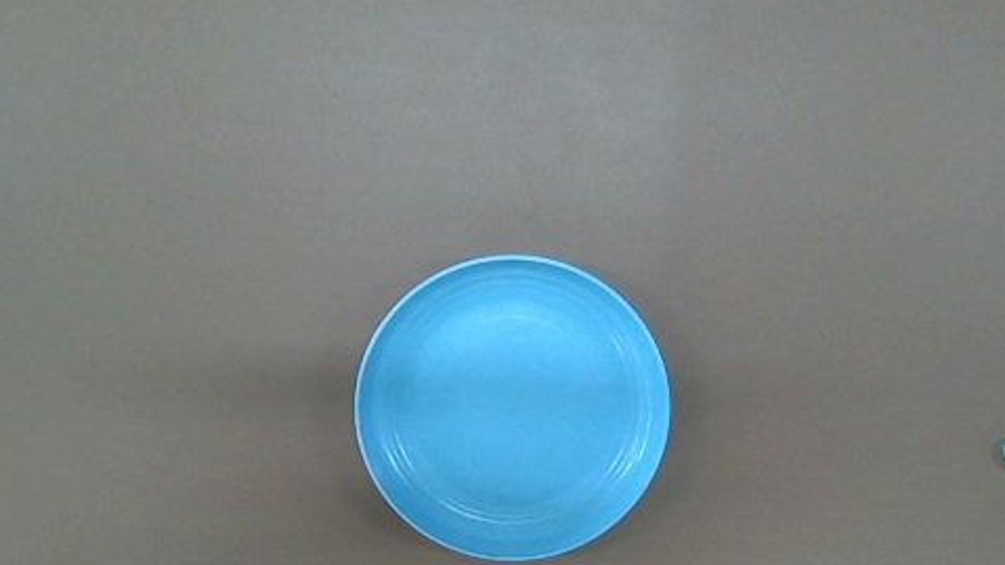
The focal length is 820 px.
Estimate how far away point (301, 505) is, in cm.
54.4
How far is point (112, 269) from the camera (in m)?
0.514
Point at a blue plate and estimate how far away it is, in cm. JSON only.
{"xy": [512, 383], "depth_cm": 52.5}
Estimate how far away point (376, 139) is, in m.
0.500
